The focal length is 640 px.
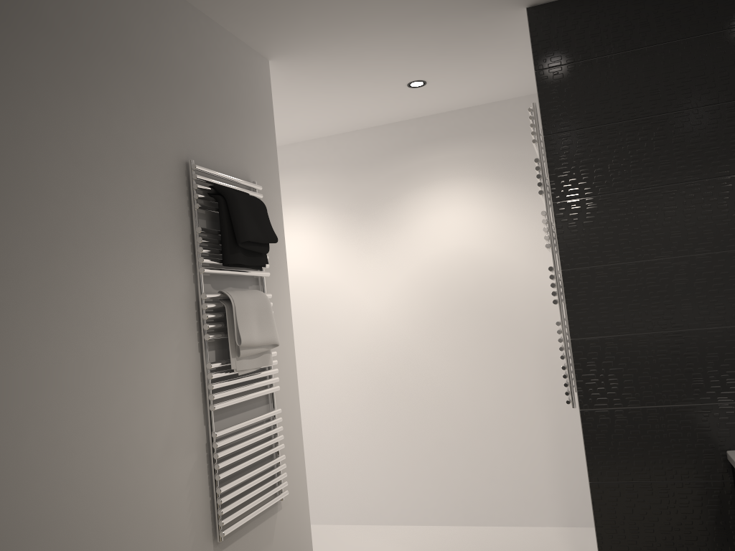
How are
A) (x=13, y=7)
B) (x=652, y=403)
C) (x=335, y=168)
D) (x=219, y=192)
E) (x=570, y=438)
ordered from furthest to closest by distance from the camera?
(x=335, y=168)
(x=570, y=438)
(x=652, y=403)
(x=219, y=192)
(x=13, y=7)

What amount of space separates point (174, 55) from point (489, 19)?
137 centimetres

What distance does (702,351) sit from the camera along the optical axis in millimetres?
2394

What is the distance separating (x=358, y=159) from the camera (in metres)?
4.19

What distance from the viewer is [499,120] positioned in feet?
12.8

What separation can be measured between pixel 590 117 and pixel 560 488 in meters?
2.19

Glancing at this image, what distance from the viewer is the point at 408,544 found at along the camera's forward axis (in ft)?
11.8

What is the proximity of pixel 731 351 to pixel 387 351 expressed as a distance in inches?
82.6

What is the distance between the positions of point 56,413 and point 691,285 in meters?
2.19

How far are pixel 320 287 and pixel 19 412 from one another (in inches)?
110

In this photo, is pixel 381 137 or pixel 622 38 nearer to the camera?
pixel 622 38

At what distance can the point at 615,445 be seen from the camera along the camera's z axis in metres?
2.47

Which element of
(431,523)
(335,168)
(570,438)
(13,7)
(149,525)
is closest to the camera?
(13,7)

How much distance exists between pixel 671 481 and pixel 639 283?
2.47 ft

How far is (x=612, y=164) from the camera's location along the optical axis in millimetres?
2538

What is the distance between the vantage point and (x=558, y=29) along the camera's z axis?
264 cm

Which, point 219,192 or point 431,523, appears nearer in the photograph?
point 219,192

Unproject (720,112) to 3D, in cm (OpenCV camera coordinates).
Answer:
(134, -54, 242)

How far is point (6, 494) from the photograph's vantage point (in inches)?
55.5

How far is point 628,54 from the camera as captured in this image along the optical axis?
2543mm

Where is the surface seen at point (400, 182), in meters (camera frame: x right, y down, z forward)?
(0.21, -0.46, 4.08)

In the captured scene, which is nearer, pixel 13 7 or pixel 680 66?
pixel 13 7

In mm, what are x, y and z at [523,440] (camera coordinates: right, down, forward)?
(917, 1090, 3736)
